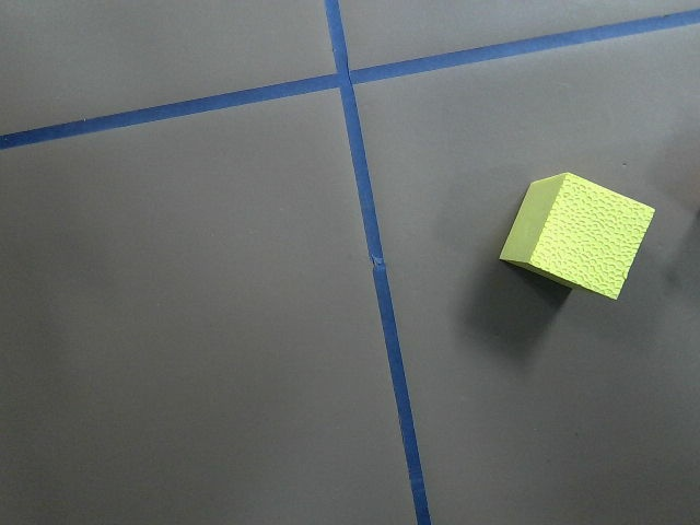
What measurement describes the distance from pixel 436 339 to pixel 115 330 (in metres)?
0.235

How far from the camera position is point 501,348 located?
375mm

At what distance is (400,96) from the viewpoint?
0.366m

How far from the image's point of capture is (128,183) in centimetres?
36.7

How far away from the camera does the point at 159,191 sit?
367 mm

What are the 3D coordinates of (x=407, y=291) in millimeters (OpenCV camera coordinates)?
(42, 19, 372)

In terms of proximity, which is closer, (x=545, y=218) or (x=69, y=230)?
(x=545, y=218)

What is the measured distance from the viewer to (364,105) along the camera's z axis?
366 millimetres

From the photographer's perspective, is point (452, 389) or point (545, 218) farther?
point (452, 389)

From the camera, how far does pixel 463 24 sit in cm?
36.4

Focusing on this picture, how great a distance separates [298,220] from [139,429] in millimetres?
193

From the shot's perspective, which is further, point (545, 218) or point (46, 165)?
point (46, 165)

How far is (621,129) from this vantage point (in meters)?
0.369

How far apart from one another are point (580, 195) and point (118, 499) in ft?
1.265

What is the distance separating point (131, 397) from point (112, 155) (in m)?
0.176

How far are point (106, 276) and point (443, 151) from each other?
10.26 inches

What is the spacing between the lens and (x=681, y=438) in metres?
0.379

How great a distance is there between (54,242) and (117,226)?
0.156 feet

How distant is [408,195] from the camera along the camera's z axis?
0.369 meters

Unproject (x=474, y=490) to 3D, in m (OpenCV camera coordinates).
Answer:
(0.092, 0.168, 0.380)

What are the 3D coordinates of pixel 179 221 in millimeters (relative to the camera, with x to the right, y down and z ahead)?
(-123, -32, 368)
